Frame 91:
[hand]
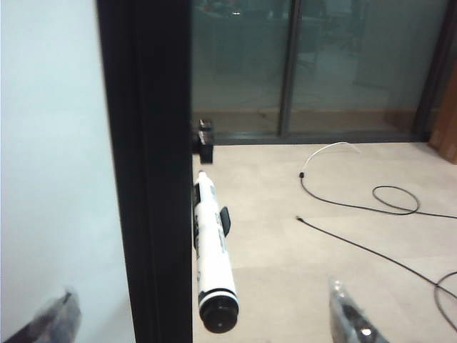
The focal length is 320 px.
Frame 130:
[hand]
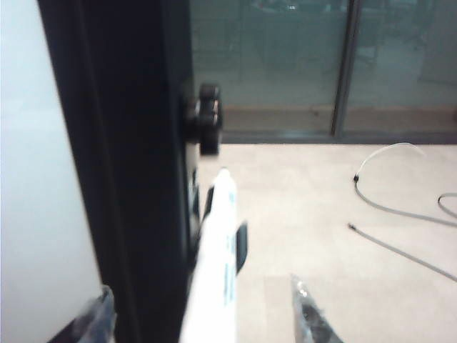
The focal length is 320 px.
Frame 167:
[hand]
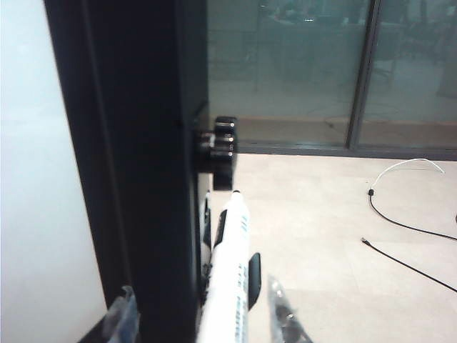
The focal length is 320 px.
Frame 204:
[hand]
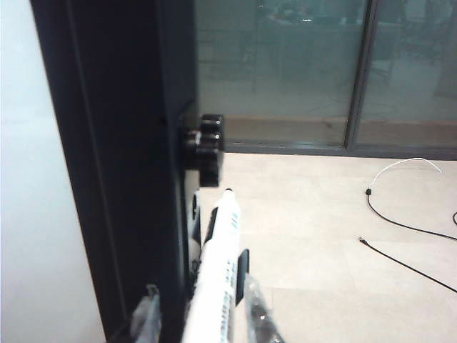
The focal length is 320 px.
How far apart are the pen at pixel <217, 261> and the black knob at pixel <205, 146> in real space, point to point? 4.7 centimetres
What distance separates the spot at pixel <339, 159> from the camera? 220.5 centimetres
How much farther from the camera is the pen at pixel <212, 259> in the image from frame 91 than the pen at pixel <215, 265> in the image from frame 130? 4.0 centimetres
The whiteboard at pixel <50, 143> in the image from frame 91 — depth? 14.5 centimetres
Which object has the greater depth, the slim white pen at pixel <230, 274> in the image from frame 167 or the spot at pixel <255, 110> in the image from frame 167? The spot at pixel <255, 110> in the image from frame 167
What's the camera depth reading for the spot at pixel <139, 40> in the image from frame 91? 12.0 centimetres
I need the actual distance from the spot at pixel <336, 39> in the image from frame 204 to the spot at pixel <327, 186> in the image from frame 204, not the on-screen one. 83.2 centimetres
